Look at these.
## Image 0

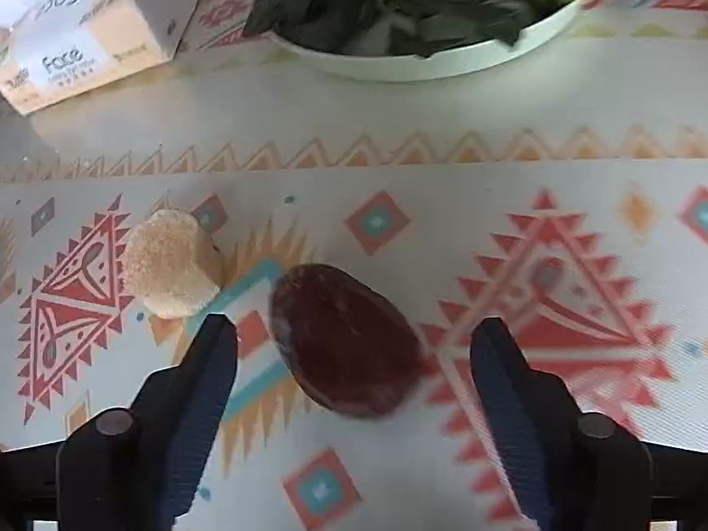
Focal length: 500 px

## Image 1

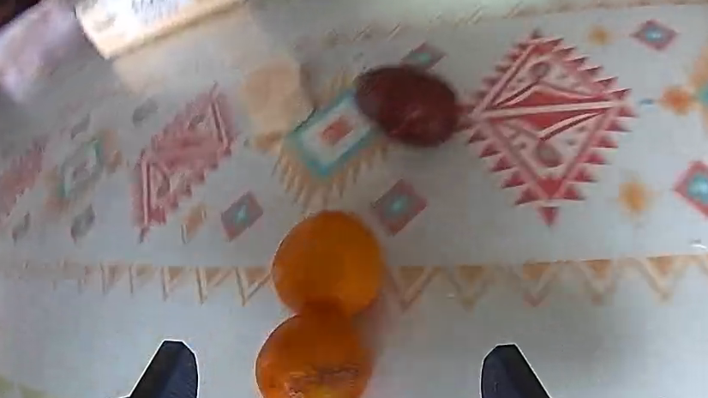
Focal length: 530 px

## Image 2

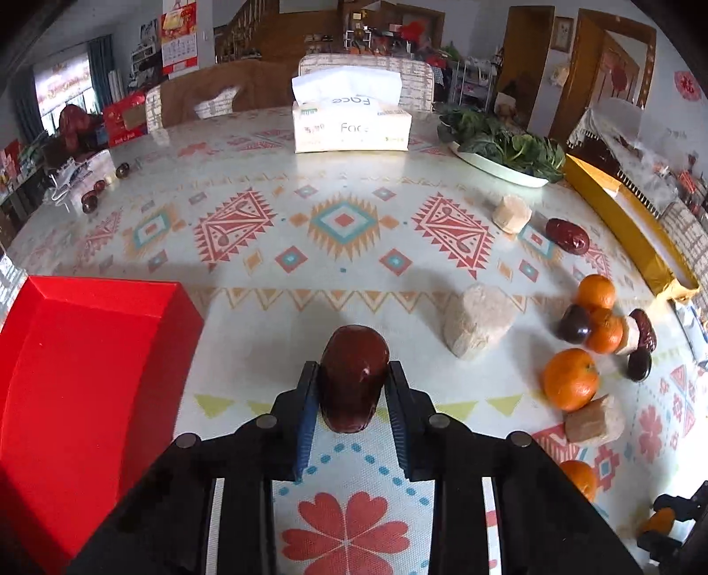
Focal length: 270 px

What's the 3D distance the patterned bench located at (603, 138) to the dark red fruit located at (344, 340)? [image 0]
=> They're about 4.6in apart.
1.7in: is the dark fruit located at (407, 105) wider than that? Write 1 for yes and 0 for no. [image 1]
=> 0
